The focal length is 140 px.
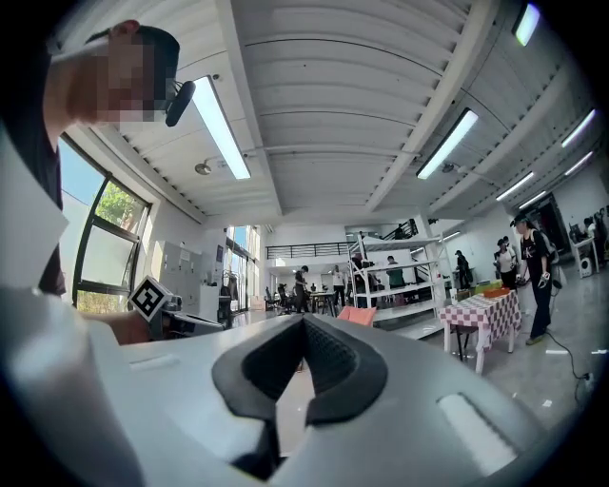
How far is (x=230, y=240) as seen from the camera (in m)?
4.169

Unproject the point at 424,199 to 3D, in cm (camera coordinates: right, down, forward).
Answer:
(284.3, -102.6, 271.4)

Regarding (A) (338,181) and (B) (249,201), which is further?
(B) (249,201)

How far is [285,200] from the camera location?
274.3 cm

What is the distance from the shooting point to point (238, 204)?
2.707m

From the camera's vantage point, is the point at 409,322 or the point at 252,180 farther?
the point at 409,322

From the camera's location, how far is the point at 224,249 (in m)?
3.924

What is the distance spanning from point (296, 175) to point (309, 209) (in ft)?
3.180

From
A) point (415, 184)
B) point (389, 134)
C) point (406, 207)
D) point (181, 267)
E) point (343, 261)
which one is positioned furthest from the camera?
point (343, 261)

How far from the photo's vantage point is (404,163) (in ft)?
5.226

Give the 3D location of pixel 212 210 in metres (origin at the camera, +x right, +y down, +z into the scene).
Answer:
(-2.001, -0.708, 2.814)

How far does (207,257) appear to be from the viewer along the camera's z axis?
2569mm

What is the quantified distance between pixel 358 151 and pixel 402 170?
71.5cm

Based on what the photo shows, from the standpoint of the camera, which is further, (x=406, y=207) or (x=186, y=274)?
(x=406, y=207)

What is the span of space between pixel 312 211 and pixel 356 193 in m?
0.960

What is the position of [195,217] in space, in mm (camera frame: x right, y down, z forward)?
(-2319, -548, 2635)

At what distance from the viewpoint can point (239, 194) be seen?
2.433 metres

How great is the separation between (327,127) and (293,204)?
1.669 metres

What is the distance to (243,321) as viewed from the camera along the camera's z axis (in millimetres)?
3785

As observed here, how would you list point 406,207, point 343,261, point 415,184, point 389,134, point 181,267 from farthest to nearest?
1. point 343,261
2. point 406,207
3. point 415,184
4. point 181,267
5. point 389,134

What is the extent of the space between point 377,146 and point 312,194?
53.94 inches

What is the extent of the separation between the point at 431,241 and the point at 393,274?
59.27 inches

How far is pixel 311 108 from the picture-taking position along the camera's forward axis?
1160mm
